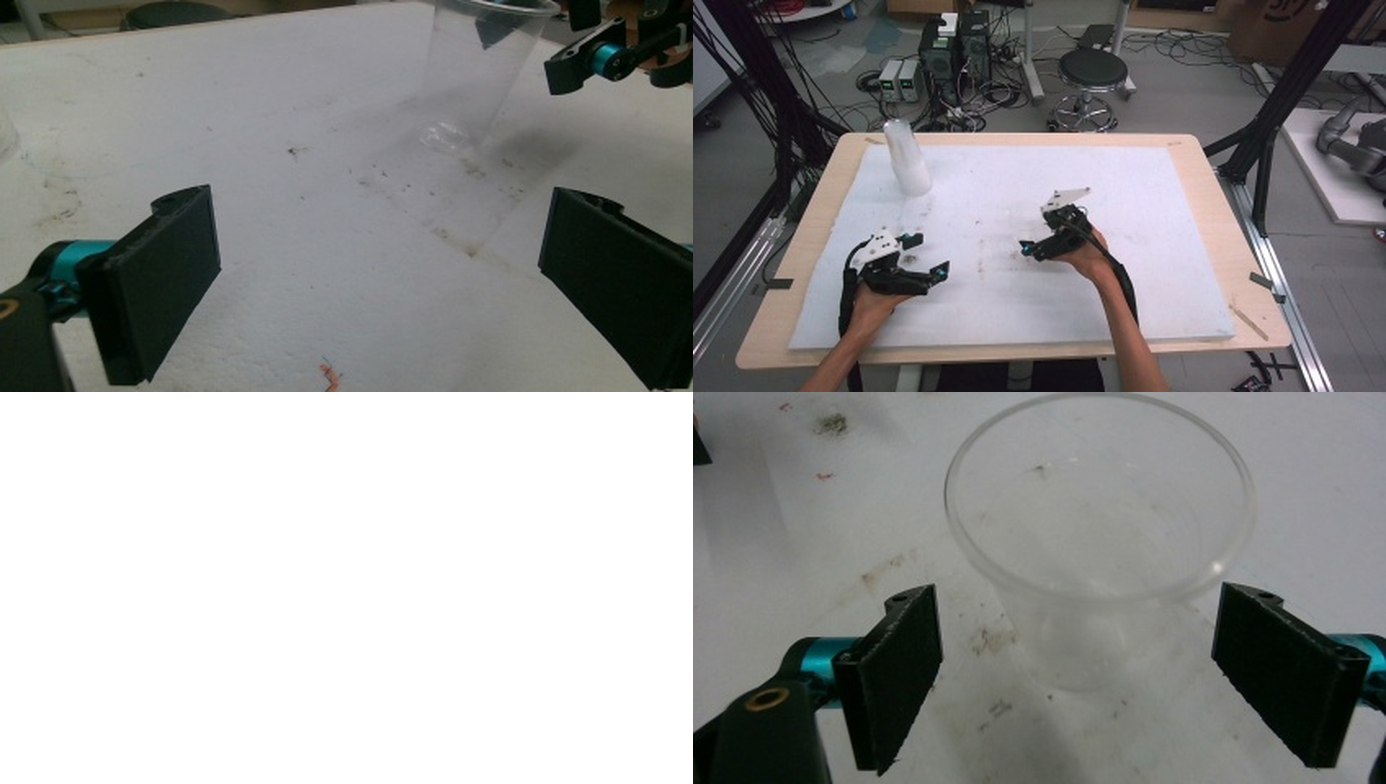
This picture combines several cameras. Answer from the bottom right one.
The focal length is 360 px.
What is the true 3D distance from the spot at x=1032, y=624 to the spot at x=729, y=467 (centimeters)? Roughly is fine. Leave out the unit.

23

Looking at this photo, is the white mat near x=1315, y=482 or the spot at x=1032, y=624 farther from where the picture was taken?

white mat near x=1315, y=482

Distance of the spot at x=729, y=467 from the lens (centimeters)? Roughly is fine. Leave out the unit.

23

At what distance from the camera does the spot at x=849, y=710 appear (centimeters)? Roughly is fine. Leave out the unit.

7

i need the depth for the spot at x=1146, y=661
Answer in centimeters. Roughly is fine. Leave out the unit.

15

